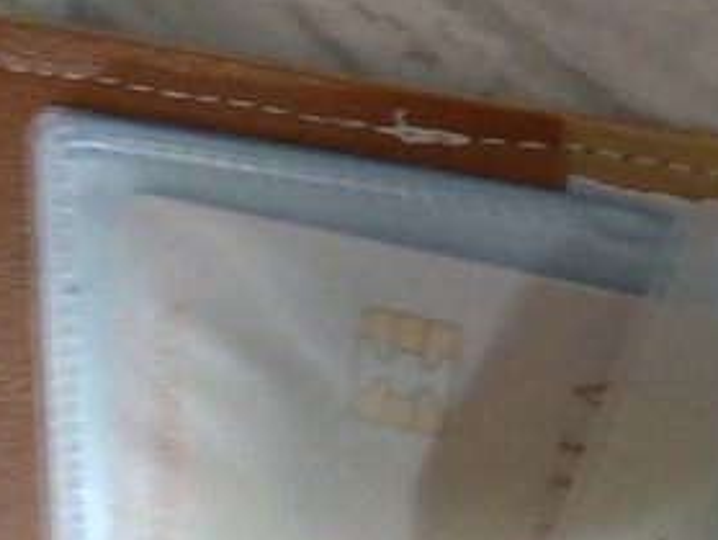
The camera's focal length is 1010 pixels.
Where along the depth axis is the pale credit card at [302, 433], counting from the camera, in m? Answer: 0.103 m.
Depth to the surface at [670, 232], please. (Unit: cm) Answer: 8.4 cm.
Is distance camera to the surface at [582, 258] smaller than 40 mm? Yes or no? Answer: No.
